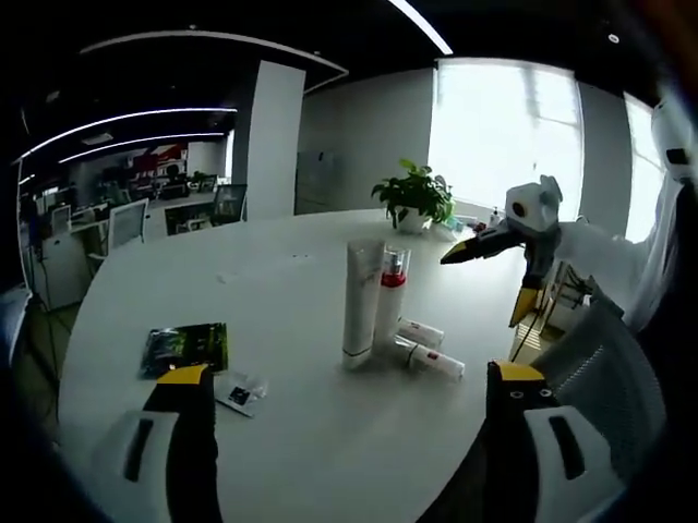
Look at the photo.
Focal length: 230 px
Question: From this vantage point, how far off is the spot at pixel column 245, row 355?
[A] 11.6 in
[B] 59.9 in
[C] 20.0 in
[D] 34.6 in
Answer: A

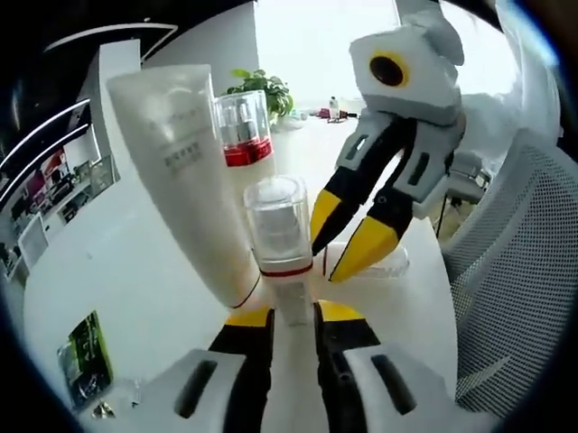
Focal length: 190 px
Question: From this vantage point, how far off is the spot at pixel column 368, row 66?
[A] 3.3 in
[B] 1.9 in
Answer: A

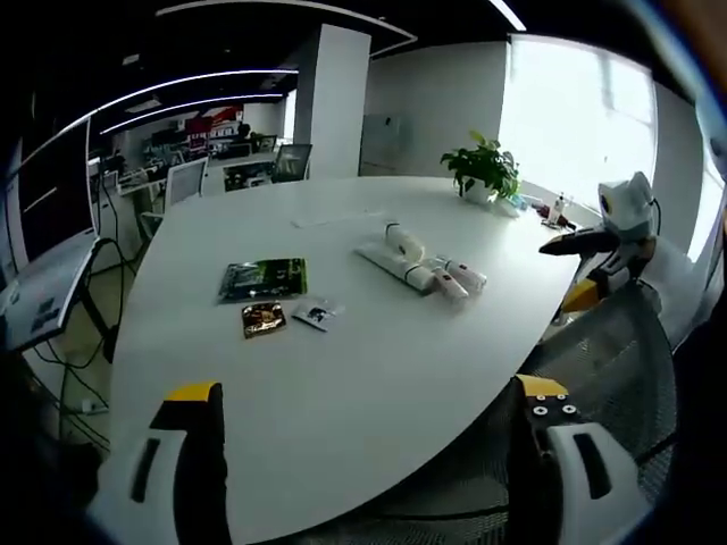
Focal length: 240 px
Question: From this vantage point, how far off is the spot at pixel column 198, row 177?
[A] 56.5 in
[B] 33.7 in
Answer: A

